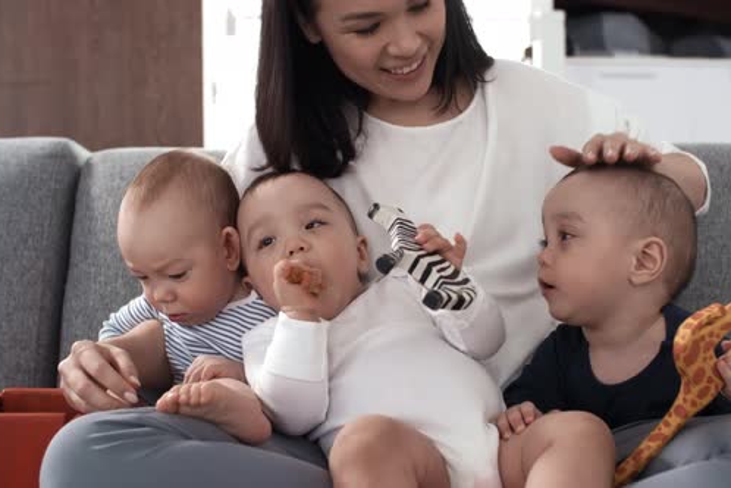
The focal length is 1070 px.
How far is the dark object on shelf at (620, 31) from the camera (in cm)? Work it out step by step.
Opposite edges: (566, 38), (658, 37)
Actual size ≈ 32.5 cm
Apparent size = √((658 − 566)² + (38 − 37)²) = 92 px
Depth = focal length × actual size ÷ apparent size = 1070 × 32.5 ÷ 92 = 378.0 cm
